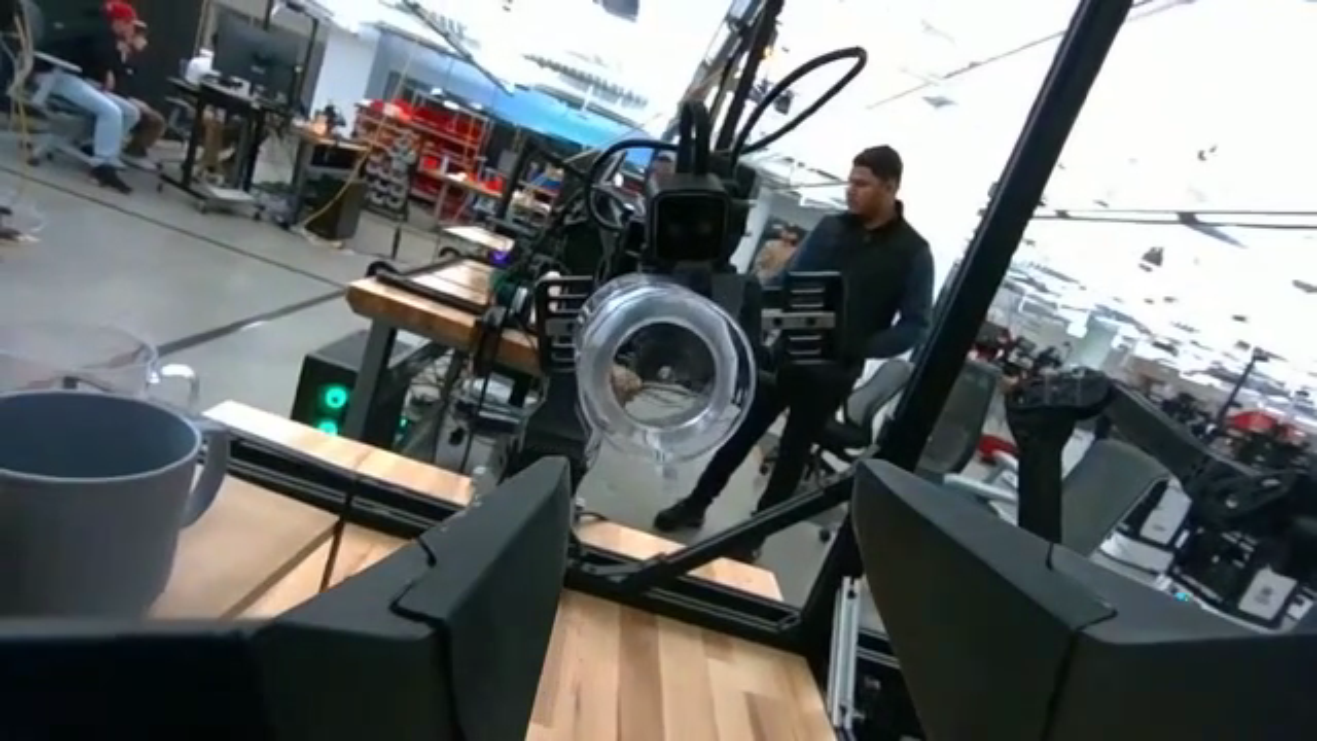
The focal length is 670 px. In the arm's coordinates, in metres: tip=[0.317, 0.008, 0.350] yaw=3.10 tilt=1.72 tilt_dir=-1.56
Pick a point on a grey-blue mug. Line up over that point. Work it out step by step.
Grey-blue mug: pixel (103, 497)
Going straight down, the gripper lands: below the picture
Offset right in the picture ≈ -0.199 m
Offset up in the picture ≈ 0.143 m
Picture right, in the arm's axes = (cos(yaw), sin(yaw)) = (cos(3.10), sin(3.10)) = (-0.999, 0.042)
Picture up, in the arm's axes = (-sin(yaw), cos(yaw)) = (-0.042, -0.999)
Move = offset right × picture right + offset up × picture up = -0.199 × (-0.999, 0.042) + 0.143 × (-0.042, -0.999) = (0.193, -0.151) m
New position = tip + move = (0.317, 0.008) + (0.193, -0.151) = (0.510, -0.143) m
Distance to move = √(0.193² + (-0.151)²) = 0.245 m
Lined up already (within 0.02 m)? 0.245 ≥ 0.02, so no
